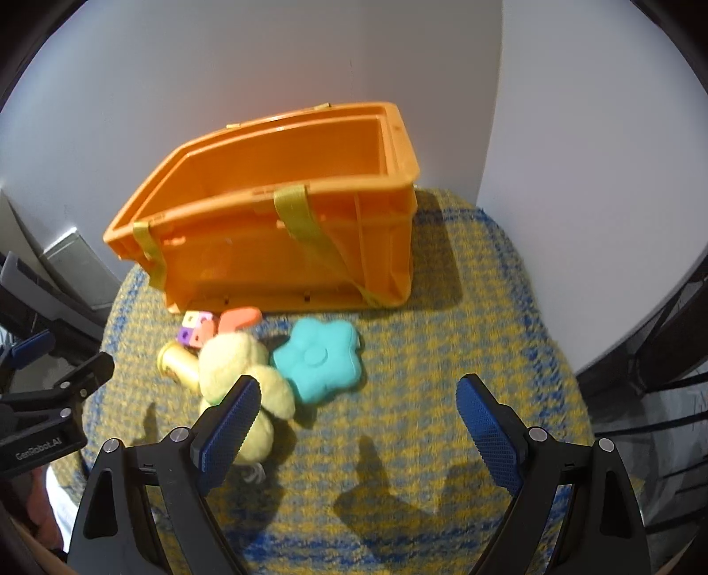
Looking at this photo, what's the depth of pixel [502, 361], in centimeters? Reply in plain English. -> Pixel [502, 361] appears at a camera distance of 22.2 cm.
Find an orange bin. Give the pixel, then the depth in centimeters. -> [282, 256], 21.8 cm
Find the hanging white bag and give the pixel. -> I can't find the hanging white bag in this picture.
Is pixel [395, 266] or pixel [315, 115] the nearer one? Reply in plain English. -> Of pixel [315, 115] and pixel [395, 266], the one nearer the lens is pixel [395, 266].
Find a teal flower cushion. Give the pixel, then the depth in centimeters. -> [319, 358], 22.3 cm
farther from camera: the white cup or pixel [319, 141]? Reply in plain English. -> This image doesn't seem to have a white cup in it.
